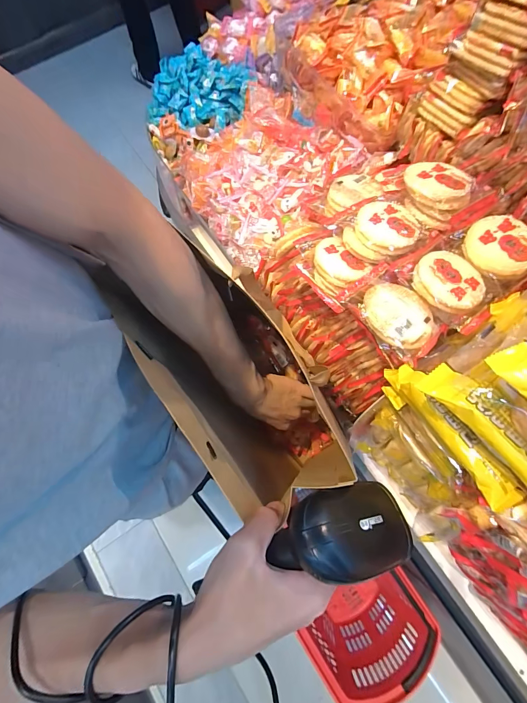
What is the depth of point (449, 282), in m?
0.335
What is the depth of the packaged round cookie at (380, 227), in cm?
38.5
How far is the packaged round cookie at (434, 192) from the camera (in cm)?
38.5
